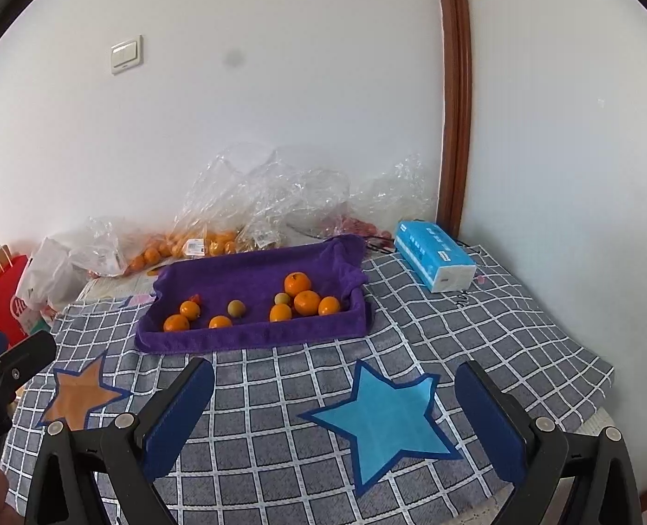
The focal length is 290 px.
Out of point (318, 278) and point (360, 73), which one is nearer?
point (318, 278)

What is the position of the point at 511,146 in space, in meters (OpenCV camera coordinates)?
(0.396, -0.255, 0.478)

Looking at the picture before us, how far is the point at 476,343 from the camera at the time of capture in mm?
347

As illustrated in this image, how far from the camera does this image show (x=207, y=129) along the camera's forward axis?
565 mm

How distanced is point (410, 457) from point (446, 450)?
0.128 feet

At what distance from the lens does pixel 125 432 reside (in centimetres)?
5.6

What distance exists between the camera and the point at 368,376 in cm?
32.2

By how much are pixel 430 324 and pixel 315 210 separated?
0.30 meters

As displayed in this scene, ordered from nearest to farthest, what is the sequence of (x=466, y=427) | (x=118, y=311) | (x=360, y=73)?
(x=466, y=427), (x=118, y=311), (x=360, y=73)

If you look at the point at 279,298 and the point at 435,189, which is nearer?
the point at 279,298

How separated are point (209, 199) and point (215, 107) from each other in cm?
21.5

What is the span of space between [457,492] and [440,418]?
0.09m

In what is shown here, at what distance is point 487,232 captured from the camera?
616 mm

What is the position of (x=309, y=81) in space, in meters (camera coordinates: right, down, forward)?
(-0.036, -0.409, 0.554)

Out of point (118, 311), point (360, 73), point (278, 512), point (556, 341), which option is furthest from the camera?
point (360, 73)

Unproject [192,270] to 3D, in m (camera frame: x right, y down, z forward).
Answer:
(-0.250, 0.012, 0.509)

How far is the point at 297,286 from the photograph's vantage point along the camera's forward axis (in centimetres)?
44.1

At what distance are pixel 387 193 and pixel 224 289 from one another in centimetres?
40.6

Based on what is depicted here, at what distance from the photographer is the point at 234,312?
41.3cm

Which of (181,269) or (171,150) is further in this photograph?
(171,150)

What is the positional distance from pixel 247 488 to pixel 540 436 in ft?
0.87

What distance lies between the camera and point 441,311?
0.40 metres

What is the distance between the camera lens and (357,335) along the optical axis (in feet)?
1.24
